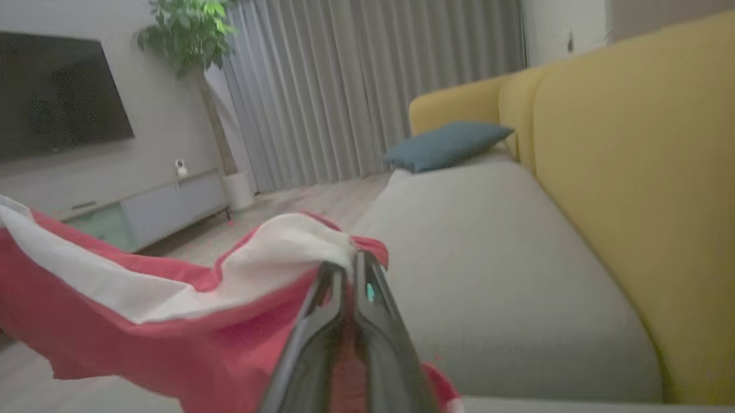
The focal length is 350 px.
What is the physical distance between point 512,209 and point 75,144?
8.846 feet

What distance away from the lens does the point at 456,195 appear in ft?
3.488

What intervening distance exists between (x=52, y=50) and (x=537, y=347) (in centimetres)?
311.0

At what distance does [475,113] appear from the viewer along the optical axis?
8.392 feet

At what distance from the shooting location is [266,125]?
399.4cm

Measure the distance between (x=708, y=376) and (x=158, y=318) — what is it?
54.6 centimetres

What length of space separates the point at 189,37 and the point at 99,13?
0.664 m

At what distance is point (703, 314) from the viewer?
0.377 metres

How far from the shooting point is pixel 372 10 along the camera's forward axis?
3418mm

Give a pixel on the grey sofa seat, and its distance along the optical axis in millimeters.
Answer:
[500, 285], 538 millimeters

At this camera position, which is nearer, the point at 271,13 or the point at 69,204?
the point at 69,204

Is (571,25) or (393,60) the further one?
(393,60)

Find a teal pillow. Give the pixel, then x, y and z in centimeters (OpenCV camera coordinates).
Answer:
[446, 144], at (34.8, -27.3, 158.9)

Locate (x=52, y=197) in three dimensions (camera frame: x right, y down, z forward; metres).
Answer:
(-2.031, -0.065, 2.084)

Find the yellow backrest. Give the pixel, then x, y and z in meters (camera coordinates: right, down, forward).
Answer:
(669, 185), at (0.358, -0.024, 0.426)

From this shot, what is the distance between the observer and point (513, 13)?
3.144 metres

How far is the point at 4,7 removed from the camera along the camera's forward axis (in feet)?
6.522

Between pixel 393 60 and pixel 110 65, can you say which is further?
pixel 393 60

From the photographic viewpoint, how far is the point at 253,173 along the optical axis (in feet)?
13.820

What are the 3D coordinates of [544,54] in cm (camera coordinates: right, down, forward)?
(118.5, -101.9, 247.6)
